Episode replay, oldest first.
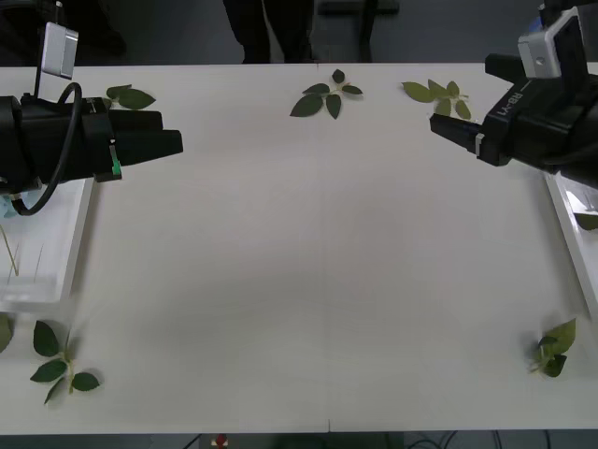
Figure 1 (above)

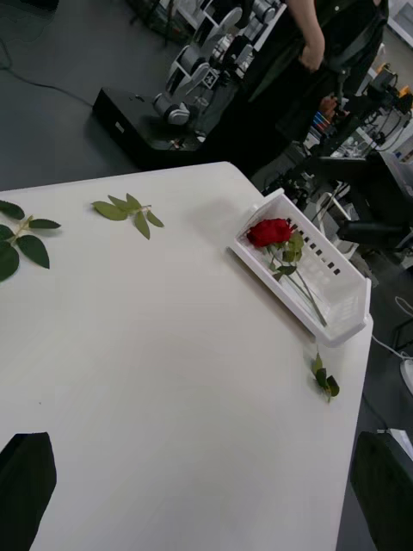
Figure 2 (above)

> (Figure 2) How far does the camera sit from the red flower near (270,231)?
85.7 cm
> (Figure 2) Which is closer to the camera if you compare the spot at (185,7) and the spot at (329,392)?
the spot at (329,392)
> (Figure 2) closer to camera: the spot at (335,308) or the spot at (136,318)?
the spot at (136,318)
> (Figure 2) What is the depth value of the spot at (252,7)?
188.5 cm
